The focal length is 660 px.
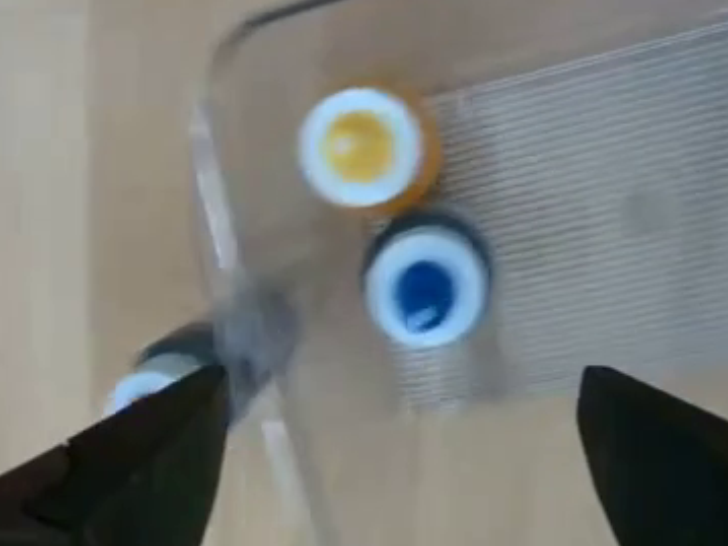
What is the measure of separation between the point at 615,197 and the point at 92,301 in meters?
0.210

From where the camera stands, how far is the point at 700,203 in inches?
9.27

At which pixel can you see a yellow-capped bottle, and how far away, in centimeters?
[361,147], 15.1 centimeters

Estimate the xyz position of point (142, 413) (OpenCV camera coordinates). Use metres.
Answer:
(-0.028, 0.018, 0.082)

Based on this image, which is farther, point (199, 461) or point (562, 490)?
point (562, 490)

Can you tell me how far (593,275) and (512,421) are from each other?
0.064m

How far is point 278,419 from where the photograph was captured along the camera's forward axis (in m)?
0.268

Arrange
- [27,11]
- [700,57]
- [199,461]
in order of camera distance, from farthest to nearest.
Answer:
[27,11] → [700,57] → [199,461]

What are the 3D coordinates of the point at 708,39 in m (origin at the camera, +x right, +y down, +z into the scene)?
(0.118, -0.080, 0.227)

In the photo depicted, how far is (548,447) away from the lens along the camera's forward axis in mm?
256

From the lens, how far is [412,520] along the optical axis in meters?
0.268

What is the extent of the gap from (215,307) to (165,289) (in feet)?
0.074

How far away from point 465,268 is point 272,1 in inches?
5.74

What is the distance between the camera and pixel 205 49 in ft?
0.819

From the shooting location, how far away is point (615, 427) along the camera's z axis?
3.68 inches

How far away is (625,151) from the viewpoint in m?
0.236

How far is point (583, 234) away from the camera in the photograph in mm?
242

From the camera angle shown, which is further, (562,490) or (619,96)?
(562,490)

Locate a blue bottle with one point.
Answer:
(424, 289)
